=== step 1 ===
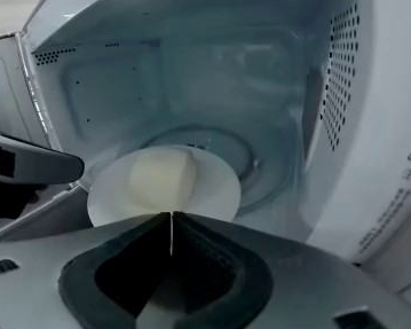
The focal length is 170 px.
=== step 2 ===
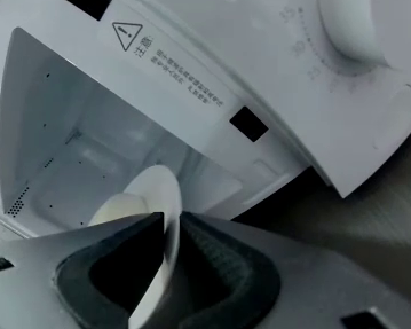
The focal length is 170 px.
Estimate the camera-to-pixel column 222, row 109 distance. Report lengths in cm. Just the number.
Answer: 8.6
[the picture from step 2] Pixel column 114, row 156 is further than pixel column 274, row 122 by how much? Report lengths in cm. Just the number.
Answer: 31.0
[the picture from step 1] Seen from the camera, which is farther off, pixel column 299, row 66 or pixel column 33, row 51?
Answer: pixel column 299, row 66
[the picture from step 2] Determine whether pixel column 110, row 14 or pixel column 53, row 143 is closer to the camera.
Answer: pixel column 110, row 14
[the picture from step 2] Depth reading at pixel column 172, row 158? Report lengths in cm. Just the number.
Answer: 25.5
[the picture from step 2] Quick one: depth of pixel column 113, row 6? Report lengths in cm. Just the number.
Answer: 4.5
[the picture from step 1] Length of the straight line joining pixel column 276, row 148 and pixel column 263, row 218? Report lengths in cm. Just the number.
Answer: 12.3
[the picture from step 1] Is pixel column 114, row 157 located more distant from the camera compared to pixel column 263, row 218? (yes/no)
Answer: Yes
